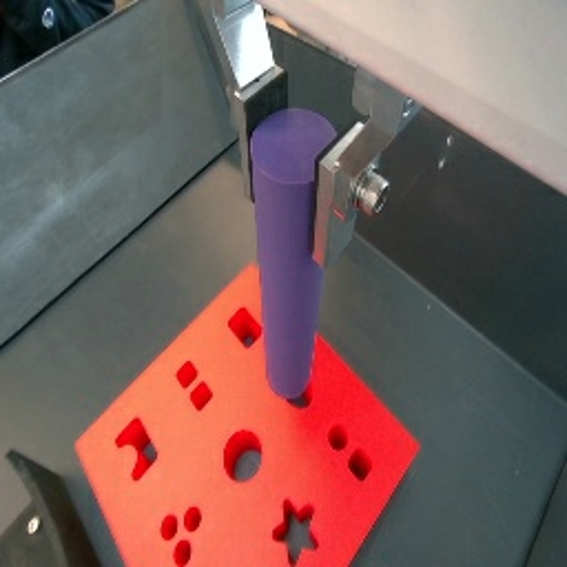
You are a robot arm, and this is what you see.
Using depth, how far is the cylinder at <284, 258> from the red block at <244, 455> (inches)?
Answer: That's roughly 9.9 in.
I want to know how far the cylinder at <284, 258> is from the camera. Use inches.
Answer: Depth: 5.8 in.
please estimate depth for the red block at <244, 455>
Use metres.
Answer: 0.352 m, roughly.
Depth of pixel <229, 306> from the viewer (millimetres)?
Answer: 388 mm.
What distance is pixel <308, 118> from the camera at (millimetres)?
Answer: I'd say 136 mm.
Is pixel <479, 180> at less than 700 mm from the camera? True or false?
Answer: true
